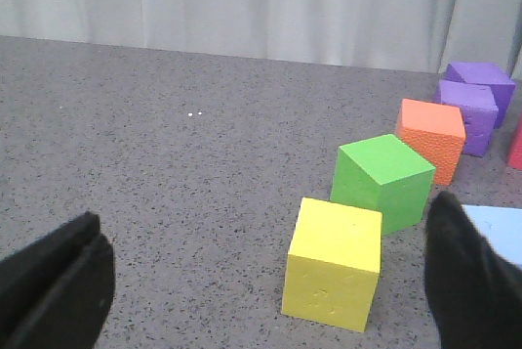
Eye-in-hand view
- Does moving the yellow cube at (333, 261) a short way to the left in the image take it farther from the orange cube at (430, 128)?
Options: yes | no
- yes
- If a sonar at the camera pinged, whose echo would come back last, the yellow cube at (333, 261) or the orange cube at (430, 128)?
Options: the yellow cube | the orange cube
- the orange cube
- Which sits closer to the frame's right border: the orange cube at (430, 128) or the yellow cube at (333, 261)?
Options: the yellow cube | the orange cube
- the orange cube
